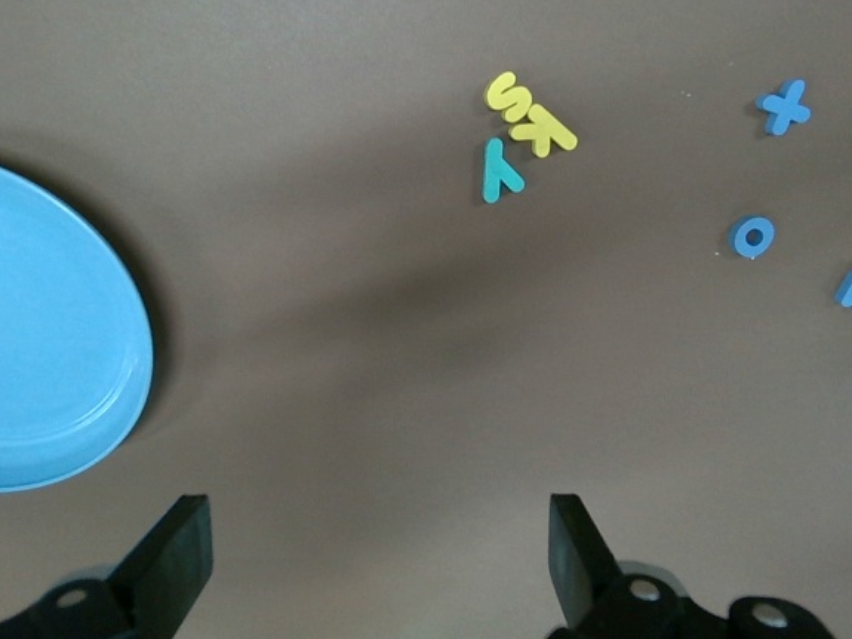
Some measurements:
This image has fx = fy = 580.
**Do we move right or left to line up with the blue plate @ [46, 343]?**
left

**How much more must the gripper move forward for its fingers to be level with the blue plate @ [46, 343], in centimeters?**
15.7 centimeters

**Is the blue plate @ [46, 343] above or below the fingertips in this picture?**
above

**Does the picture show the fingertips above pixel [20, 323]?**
no

